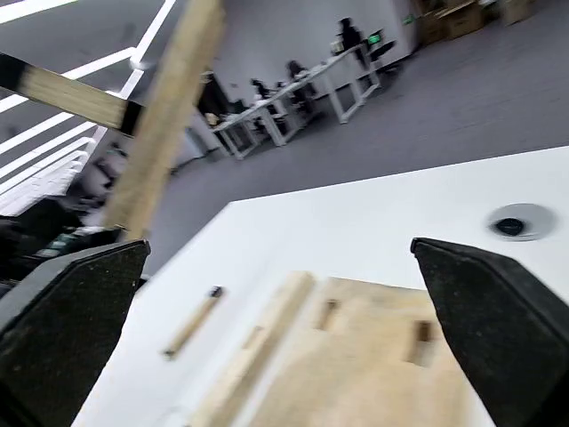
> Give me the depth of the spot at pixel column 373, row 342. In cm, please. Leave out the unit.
22.4
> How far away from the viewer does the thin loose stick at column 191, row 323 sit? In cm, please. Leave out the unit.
41.5
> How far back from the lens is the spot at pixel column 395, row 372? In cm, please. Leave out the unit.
19.9
